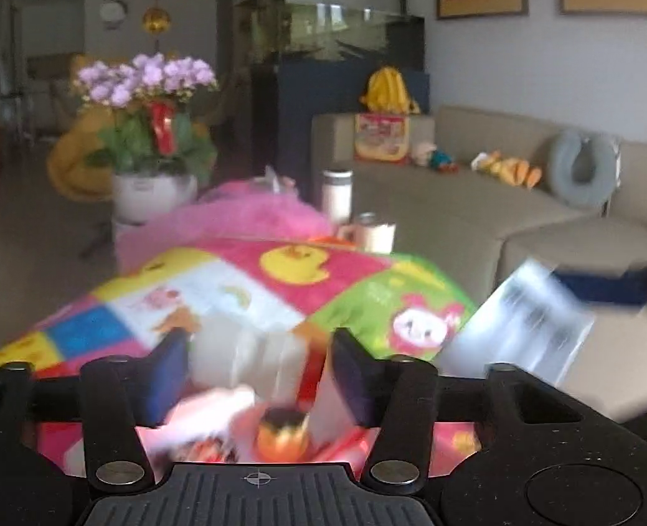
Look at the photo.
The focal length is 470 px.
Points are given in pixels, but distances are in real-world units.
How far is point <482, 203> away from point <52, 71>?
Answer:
The distance is about 16.7 ft.
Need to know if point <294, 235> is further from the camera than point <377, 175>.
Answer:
No.
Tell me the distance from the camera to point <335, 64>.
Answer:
That's 7.5 ft.
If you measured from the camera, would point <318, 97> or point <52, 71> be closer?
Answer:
I'd say point <318, 97>.
